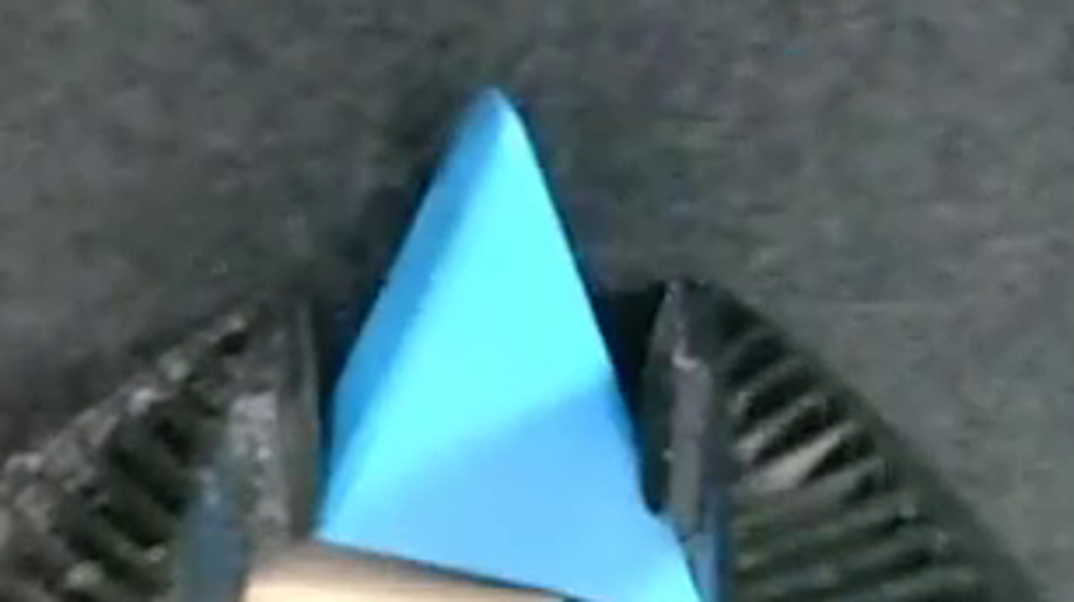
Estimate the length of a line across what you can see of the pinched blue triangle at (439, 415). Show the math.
Physical size ≈ 2.3 cm
Endpoints: (327, 458), (605, 352)
Size in the image = √((605 − 327)² + (458 − 352)²) = 298 px
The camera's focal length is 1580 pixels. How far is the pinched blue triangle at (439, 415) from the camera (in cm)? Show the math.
Distance = focal length × physical size / size in the image = 1580 × 2.3 / 298 = 12.2 cm
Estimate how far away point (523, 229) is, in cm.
11.9
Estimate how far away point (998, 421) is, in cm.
14.2
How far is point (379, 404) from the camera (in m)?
0.12
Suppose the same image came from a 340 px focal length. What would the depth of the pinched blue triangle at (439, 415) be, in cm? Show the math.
Distance = focal length × physical size / size in the image = 340 × 2.3 / 298 = 2.6 cm
